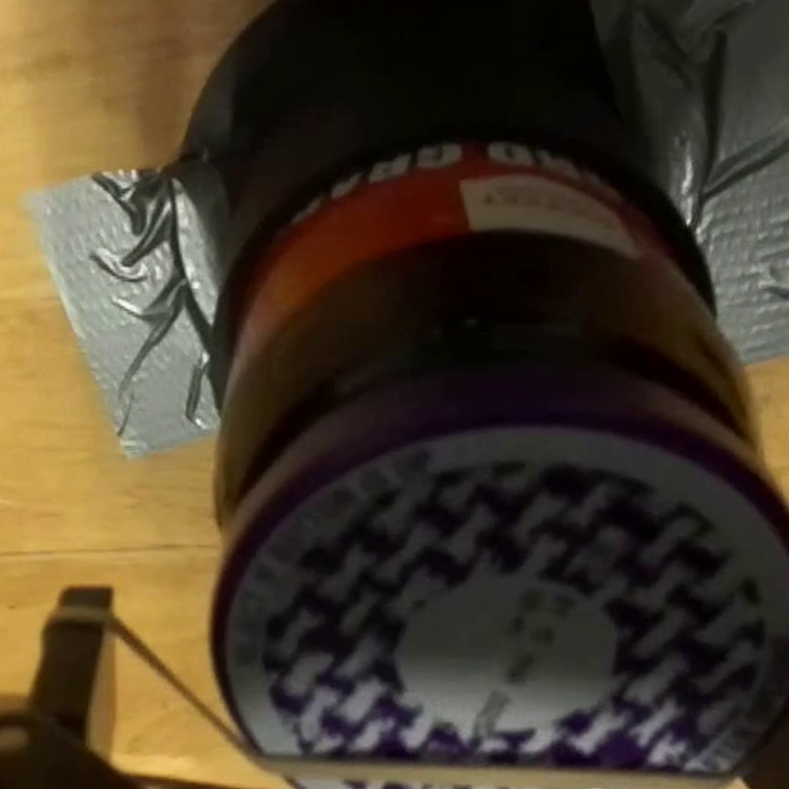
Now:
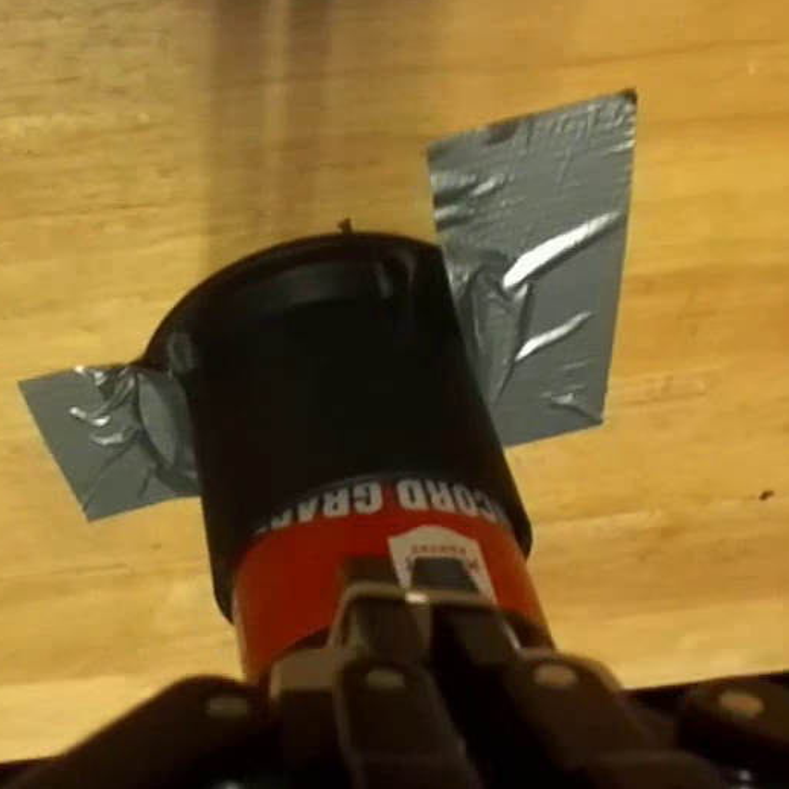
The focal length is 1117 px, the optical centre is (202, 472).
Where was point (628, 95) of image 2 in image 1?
out of view
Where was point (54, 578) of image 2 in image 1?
[90, 559]
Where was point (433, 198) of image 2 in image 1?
out of view
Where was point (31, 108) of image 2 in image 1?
out of view
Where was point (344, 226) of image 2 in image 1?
out of view
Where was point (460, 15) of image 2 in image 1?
out of view
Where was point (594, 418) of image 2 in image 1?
out of view
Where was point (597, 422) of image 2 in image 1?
out of view
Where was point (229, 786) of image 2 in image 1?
on the gripper
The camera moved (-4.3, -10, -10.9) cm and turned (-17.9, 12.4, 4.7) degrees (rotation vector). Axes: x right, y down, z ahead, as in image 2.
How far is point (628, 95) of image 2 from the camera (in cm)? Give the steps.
Match in image 1: out of view, so can't triangulate
Estimated depth ~ 25.4 cm
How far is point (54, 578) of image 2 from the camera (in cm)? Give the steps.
Match in image 1: (90, 559)
Lens distortion: small
Corrected for the turn = (90, 559) rotated by (17.9, -12.4, -4.7) degrees = (-178, 220)
Shift in y = 220 - 578 = -358 px
Pixels from centre = 220 - 472 = -252 px
Depth = (focal length * move down - pixels from centre * move ahead) / shift = (1117 * (-10) - (-252) * (-10.9)) / (-358) = (-11170 - 2746.8) / (-358) = -13916.8 / (-358) = 38.9 cm
